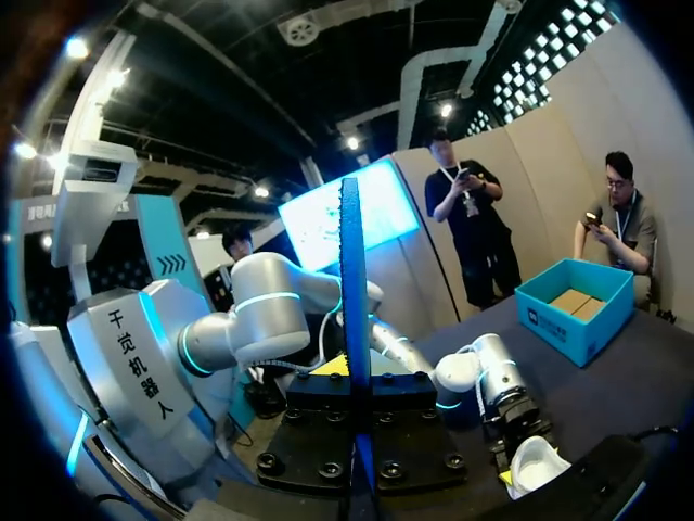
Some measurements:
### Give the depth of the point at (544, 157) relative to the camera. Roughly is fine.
I'd say 1.6 m.

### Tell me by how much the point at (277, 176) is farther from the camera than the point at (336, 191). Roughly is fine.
It's 3.4 m farther away.

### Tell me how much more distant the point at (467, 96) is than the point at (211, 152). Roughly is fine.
0.8 m behind.

